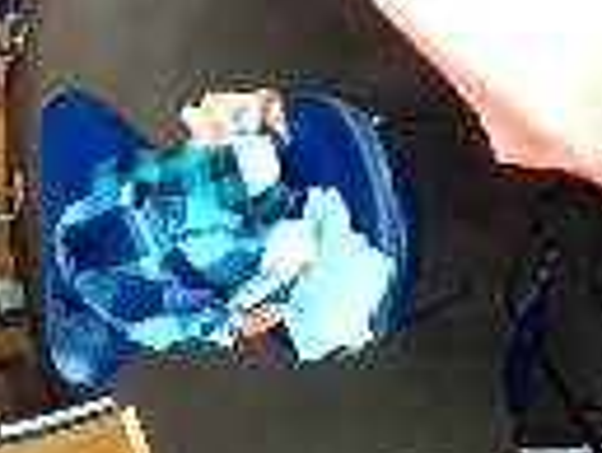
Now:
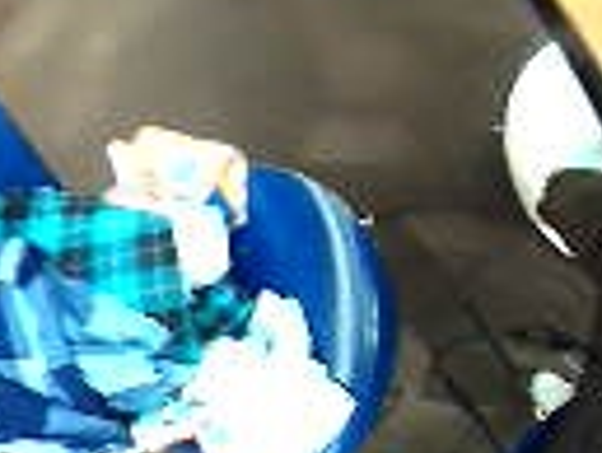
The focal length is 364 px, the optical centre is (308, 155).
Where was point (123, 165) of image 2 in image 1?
[195, 122]
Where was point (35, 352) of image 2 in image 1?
[151, 249]
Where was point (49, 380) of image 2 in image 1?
[162, 268]
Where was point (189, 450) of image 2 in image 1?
[278, 334]
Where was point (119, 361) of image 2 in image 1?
[208, 240]
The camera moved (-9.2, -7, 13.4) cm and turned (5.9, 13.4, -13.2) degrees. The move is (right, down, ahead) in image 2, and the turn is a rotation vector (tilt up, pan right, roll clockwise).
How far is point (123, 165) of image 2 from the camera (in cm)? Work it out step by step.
In image 1: (195, 122)
Lens distortion: too large to triangulate
Depth by eye ≈ 42.7 cm
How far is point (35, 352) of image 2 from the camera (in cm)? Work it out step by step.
In image 1: (151, 249)
Lens distortion: too large to triangulate
Depth by eye ≈ 24.7 cm
